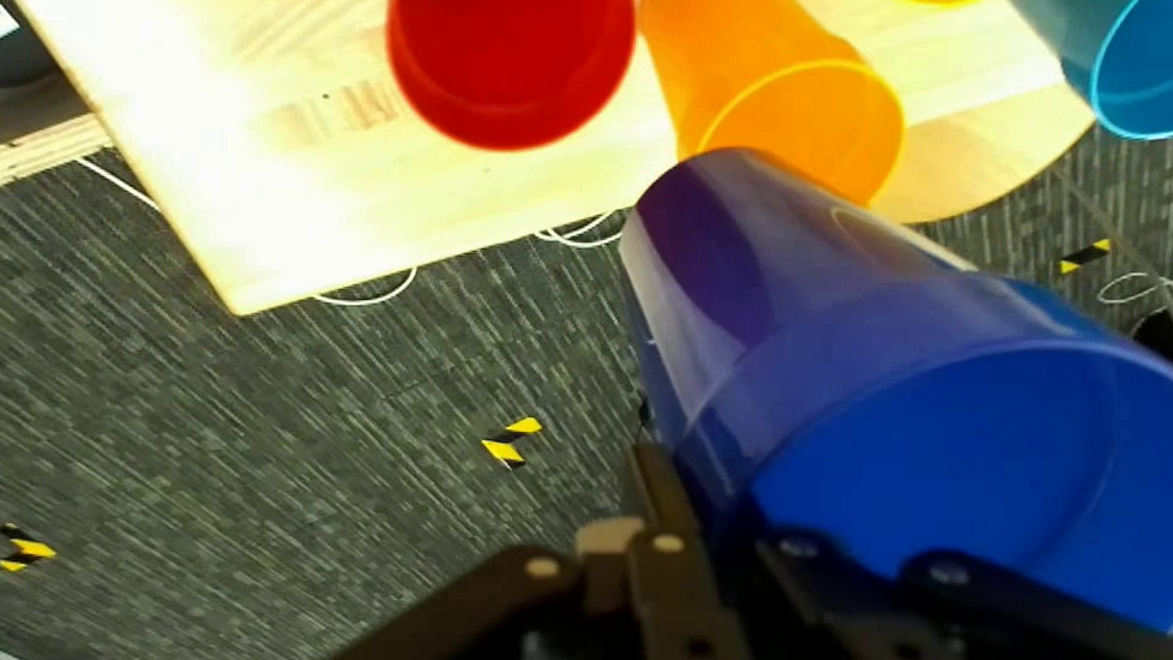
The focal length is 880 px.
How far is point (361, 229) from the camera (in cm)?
53.8
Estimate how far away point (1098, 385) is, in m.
0.17
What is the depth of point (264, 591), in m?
2.61
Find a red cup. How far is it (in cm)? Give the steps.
Position in the image: (506, 46)
Endpoints: (391, 64), (627, 64)
Size in the image = 627 - 391 = 236 px
True size ≈ 8.7 cm
Depth = focal length · true size / size in the image = 880 · 8.7 / 236 = 32.4 cm
